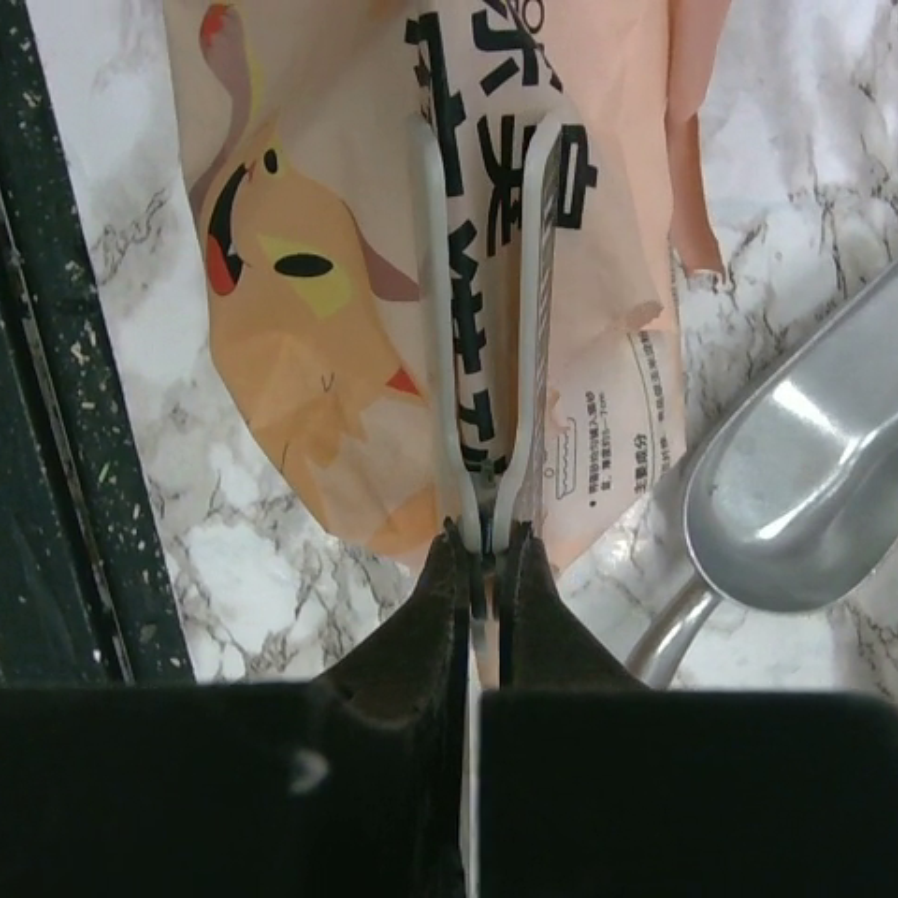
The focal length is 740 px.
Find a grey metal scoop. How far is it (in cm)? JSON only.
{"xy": [807, 485], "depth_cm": 29.4}
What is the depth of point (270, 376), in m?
0.184
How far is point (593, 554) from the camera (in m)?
0.301
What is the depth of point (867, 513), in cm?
27.9
